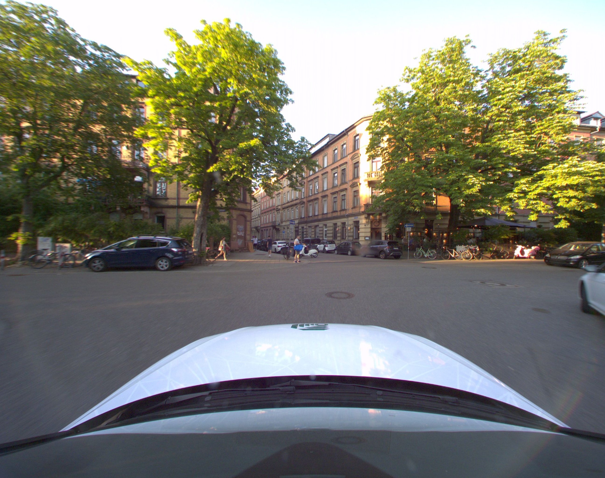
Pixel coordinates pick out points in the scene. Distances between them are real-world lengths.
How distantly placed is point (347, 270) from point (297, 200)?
34206mm

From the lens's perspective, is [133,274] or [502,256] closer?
[133,274]

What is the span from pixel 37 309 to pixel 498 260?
970 inches

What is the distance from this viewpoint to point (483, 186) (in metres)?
13.6

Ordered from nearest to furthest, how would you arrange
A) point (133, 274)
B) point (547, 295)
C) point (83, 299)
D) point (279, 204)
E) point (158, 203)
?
1. point (83, 299)
2. point (547, 295)
3. point (133, 274)
4. point (158, 203)
5. point (279, 204)

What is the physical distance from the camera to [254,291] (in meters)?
6.63

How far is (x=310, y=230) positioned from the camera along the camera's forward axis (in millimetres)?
38809

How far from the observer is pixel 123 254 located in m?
10.6

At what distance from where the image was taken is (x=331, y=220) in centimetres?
3245

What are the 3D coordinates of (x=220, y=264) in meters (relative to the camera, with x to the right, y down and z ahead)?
(-5.17, 1.56, 13.61)

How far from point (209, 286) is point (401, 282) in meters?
6.47

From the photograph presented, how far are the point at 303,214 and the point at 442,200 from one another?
22194 millimetres

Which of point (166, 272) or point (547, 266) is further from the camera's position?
point (547, 266)

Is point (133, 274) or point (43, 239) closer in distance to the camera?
point (133, 274)

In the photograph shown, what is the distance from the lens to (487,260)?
57.4 ft

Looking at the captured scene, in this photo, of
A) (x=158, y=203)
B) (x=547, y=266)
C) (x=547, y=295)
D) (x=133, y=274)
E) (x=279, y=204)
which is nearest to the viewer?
(x=547, y=295)

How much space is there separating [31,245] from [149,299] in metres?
12.9

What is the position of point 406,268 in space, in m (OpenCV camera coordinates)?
(5.20, 1.59, 11.84)

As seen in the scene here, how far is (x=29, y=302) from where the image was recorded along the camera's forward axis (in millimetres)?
5529

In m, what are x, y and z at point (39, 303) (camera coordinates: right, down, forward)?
(-6.51, 1.58, 5.52)

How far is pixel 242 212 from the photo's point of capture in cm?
2433

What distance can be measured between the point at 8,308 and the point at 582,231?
1422 inches

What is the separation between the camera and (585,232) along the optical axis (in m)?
20.9
